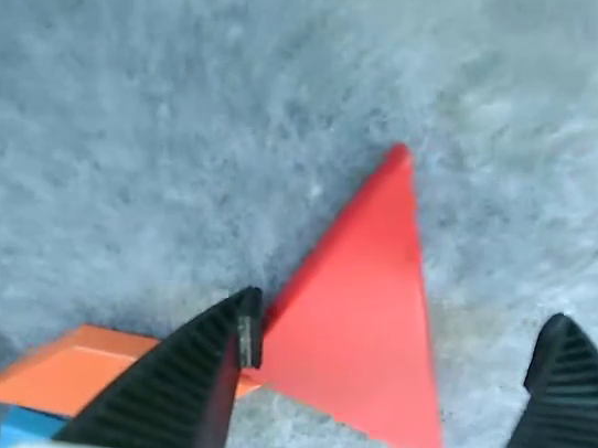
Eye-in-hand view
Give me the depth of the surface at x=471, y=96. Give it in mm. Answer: 103mm
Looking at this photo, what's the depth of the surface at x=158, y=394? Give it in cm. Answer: 8.7cm
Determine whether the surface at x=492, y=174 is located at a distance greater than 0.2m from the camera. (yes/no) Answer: no
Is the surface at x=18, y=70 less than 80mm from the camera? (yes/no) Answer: no
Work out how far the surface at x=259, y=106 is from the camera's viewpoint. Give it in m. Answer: 0.104m
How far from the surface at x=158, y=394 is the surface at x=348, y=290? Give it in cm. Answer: 4.8cm
